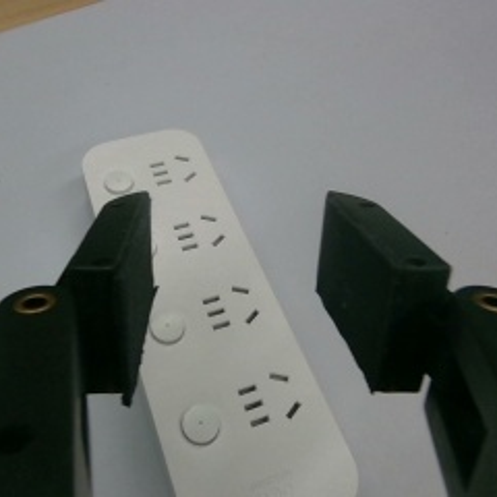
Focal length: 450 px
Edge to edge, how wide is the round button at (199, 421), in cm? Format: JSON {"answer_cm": 1.5}
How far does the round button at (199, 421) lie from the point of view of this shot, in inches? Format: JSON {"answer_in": 6.7}
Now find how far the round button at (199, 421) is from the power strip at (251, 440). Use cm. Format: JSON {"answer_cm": 2.1}
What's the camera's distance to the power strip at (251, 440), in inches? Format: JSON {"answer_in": 6.6}
